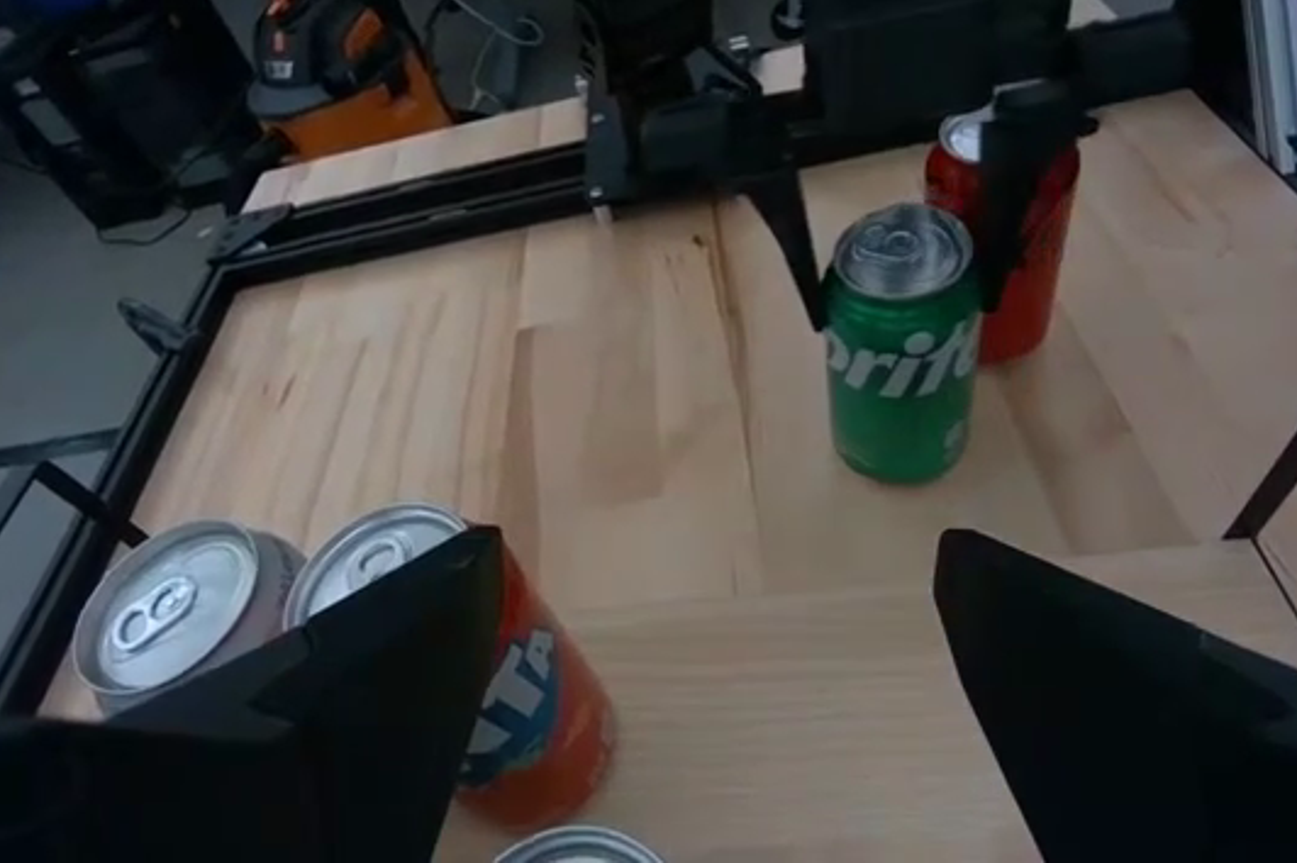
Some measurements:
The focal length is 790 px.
more remote of the green can located at (903, 298) and the red can located at (1017, 325)	The red can
width across the green can located at (903, 298)	2.4 in
estimated 3D distance, the red can located at (1017, 325) to the green can located at (903, 298)	5.2 in
